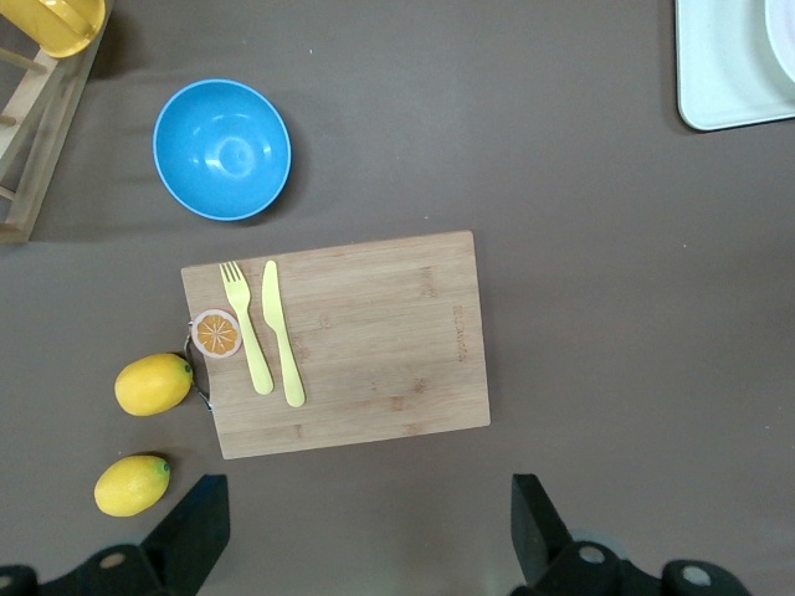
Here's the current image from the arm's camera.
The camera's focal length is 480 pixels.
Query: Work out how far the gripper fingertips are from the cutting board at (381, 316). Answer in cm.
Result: 39.3 cm
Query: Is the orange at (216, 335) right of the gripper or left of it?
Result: left
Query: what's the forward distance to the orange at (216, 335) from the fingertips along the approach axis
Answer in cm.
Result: 38.4 cm
